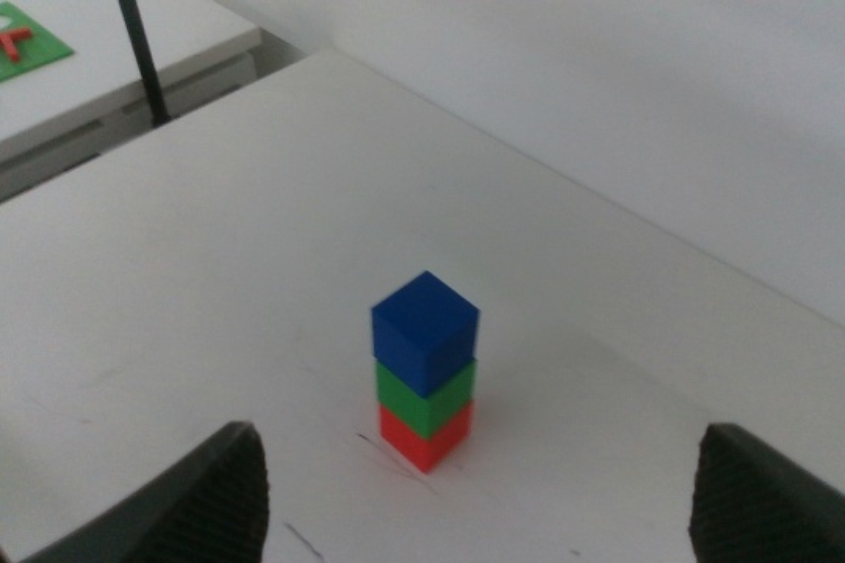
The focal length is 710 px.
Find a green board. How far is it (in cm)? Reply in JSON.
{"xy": [43, 49], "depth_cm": 88.2}
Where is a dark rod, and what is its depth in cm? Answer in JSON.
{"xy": [140, 52], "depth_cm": 81.8}
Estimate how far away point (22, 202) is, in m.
0.722
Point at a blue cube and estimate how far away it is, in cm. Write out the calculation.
Position in the image: (424, 321)
Endpoints: (388, 369), (461, 296)
Apparent size = √((461 − 388)² + (369 − 296)²) = 103 px
Real size ≈ 6.8 cm
Depth = focal length × real size / apparent size = 710 × 6.8 / 103 = 46.9 cm
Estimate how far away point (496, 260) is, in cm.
69.0
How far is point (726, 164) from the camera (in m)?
0.644
